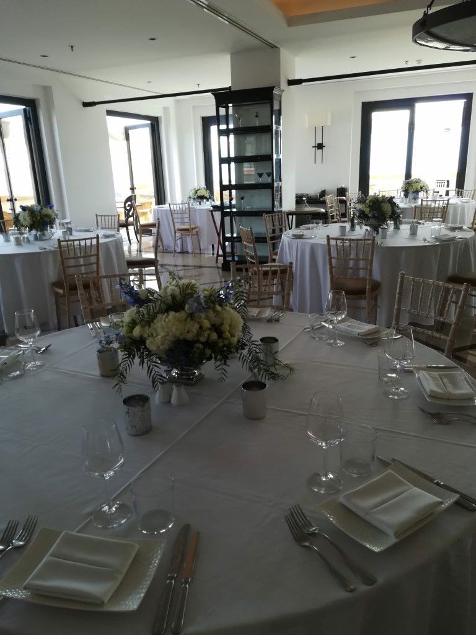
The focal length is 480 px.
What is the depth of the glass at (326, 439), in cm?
106.7
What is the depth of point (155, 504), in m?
0.931
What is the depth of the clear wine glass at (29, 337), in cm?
178.8
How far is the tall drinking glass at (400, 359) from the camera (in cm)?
146.6
